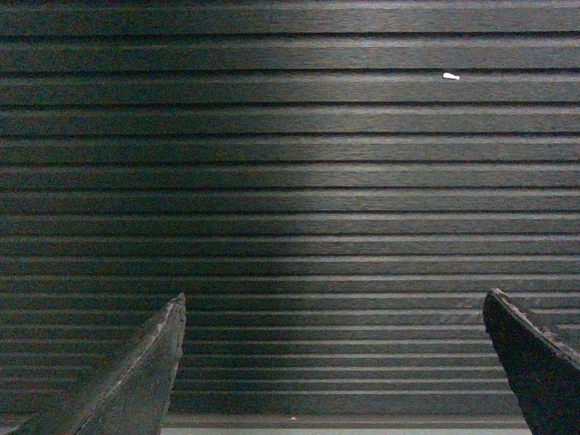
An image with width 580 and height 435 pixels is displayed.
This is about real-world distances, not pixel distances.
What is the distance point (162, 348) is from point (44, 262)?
32.7cm

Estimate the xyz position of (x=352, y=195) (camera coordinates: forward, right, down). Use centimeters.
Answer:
(30.4, 4.6, -2.4)

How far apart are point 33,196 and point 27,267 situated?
0.267ft

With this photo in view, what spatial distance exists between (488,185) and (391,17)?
15.4 centimetres

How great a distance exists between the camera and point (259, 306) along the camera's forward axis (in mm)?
366

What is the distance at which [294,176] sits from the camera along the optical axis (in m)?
0.293

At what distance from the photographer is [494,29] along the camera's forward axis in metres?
0.241

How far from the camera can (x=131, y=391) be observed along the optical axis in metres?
0.073

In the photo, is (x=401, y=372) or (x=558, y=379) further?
(x=401, y=372)

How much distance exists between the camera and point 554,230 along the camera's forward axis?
1.053 feet

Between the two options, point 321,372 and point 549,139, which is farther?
point 321,372

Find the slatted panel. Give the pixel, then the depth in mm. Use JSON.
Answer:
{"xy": [290, 181], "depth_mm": 296}

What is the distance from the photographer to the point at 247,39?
245 millimetres

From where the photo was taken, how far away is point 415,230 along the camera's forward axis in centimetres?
32.2

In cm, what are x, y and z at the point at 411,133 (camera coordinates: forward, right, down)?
(27.8, 8.8, -6.9)

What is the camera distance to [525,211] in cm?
31.2

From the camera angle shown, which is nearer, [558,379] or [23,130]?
[558,379]

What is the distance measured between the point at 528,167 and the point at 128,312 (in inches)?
15.27
